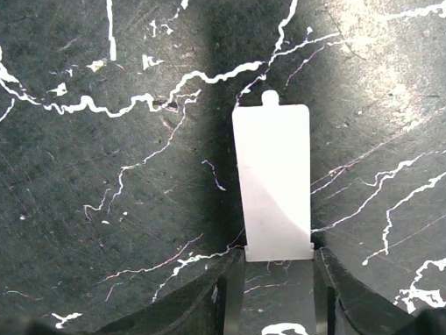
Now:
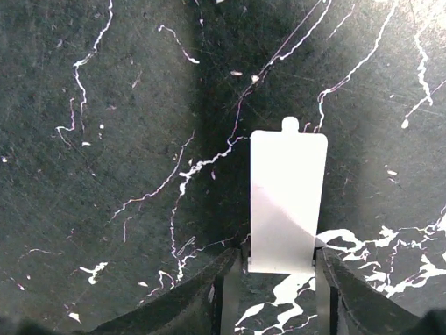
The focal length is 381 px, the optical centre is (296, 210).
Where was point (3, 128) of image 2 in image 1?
[35, 195]
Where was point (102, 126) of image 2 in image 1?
[125, 213]
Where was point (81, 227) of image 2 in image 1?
[69, 282]
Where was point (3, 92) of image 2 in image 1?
[48, 170]
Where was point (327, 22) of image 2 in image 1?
[328, 188]
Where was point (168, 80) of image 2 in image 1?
[196, 195]
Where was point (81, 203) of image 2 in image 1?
[80, 263]
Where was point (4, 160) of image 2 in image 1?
[22, 217]
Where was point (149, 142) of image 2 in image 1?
[161, 233]
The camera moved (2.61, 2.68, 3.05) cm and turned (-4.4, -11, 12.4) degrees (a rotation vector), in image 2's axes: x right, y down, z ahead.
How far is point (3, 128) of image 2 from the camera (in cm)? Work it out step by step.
In image 1: (35, 195)
Lens distortion: small
With the camera's turn undone = (35, 195) rotated by (4.4, 11, -12.4) degrees = (130, 212)
Shift in x = 130 − 3 = 127 px
Pixels from centre = 130 − 296 = -166 px
Depth = (focal length × move right − pixels from centre × move ahead) / shift = (381 × 2.61 − (-166) × 3.05) / 127 = (994.41 − (-506.3)) / 127 = 1500.71 / 127 = 11.8 cm
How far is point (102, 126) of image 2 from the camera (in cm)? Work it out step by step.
In image 1: (125, 213)
Lens distortion: small
With the camera's turn undone = (125, 213) rotated by (4.4, 11, -12.4) degrees = (208, 211)
Shift in x = 208 − 102 = 106 px
Pixels from centre = 208 − 296 = -88 px
Depth = (focal length × move right − pixels from centre × move ahead) / shift = (381 × 2.61 − (-88) × 3.05) / 106 = (994.41 − (-268.4)) / 106 = 1262.81 / 106 = 11.9 cm
